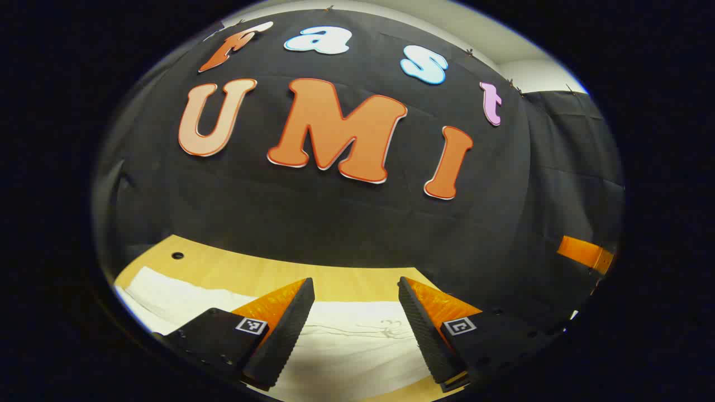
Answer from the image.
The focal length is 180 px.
Query: What's the z-distance of the surface at (253, 265) from the camera, in mm?
Result: 485mm
Query: Check whether the distance from the camera to the surface at (229, 214) is below 400mm. (yes/no)
Result: no
Query: Quick one: depth of the surface at (449, 207), in mm?
Result: 668mm
Query: distance camera the surface at (276, 257)
(Unit: mm)
Result: 634mm
Query: What's the depth of the surface at (301, 173) in this frame, in mm?
Result: 555mm
Query: Between the surface at (220, 276) and the surface at (358, 108), which is further from where the shot was taken?
Result: the surface at (358, 108)
Query: How far would I have to move to get from the surface at (449, 207) to the surface at (229, 214) in a straight line, in mm?
Result: 882mm
